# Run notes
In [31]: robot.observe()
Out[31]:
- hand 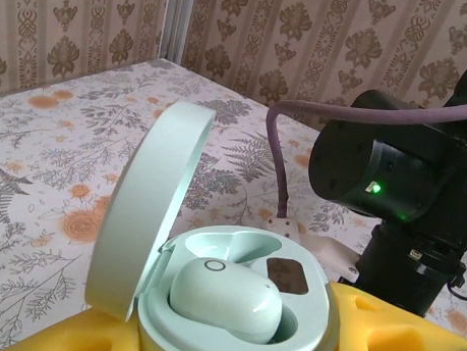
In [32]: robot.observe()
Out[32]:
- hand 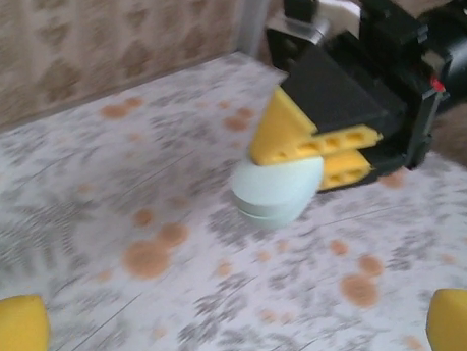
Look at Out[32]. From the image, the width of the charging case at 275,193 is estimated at 3.1 cm.
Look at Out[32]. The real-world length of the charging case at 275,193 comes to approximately 4.4 cm.
